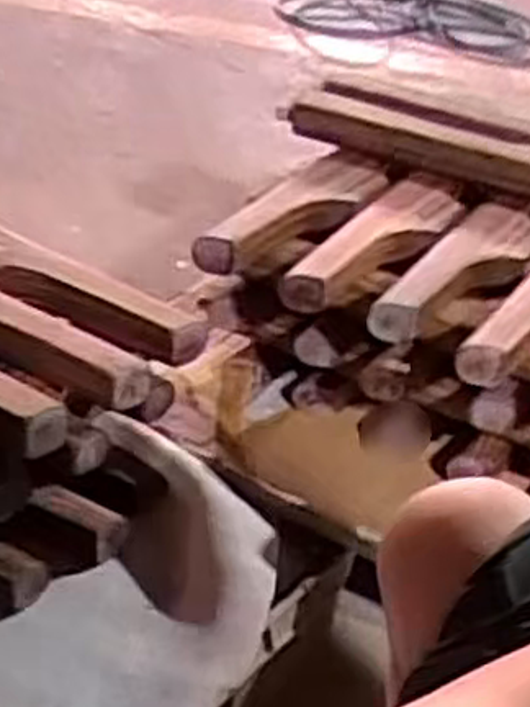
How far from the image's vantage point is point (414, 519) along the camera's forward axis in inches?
26.55

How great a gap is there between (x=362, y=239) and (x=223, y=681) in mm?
502

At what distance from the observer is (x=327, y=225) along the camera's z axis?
1.269 meters

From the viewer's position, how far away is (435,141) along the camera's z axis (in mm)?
1390

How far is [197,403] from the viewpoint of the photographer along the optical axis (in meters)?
1.279

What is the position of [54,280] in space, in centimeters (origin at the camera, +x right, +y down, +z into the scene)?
(-18.6, -6.2, 105.0)

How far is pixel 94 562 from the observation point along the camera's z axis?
1007 mm

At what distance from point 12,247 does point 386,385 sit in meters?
0.378

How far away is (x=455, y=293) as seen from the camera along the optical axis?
1159 mm

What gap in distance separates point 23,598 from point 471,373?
0.435m

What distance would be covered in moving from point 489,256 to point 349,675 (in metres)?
0.473

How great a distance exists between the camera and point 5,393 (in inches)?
35.02

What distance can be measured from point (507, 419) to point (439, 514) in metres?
0.463

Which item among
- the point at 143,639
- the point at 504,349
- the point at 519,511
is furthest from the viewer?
the point at 504,349

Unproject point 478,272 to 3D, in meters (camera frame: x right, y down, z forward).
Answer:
(0.219, -0.081, 1.189)

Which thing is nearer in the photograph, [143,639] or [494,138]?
[143,639]

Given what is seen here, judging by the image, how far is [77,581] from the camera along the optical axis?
982 mm

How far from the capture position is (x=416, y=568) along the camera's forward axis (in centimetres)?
66.9

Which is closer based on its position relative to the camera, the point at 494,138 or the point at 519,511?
the point at 519,511

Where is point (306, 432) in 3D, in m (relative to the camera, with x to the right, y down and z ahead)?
(0.045, 0.086, 1.233)

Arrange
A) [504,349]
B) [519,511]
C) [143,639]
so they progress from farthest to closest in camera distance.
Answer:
[504,349], [143,639], [519,511]

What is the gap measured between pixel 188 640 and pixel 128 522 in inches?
6.14
